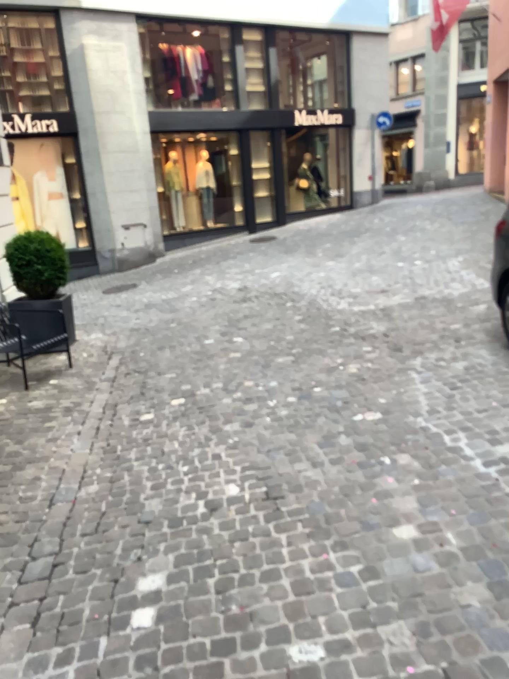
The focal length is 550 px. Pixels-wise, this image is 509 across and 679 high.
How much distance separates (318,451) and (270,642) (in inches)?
55.9

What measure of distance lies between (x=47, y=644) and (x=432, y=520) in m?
1.61

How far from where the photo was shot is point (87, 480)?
3.28 meters

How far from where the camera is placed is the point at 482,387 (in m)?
3.77

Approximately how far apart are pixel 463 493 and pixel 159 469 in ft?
5.55

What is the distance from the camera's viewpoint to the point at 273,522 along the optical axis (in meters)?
2.58

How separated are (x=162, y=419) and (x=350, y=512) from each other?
189 cm

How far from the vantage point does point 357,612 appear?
1.96 metres

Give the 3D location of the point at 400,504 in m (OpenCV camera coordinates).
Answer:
(0.68, 0.80, 2.57)

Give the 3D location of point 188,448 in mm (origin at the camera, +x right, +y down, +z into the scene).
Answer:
(-412, 735, 3506)

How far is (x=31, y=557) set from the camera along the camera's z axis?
8.49 ft

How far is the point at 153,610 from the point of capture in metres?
2.12

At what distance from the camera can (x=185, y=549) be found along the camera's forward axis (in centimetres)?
248

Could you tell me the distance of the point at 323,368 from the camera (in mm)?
4633

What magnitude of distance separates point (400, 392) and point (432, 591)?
201 cm

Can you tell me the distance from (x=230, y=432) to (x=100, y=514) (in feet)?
3.41

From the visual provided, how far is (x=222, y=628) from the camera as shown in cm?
198

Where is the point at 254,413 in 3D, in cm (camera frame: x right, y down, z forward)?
(1, 57, 390)
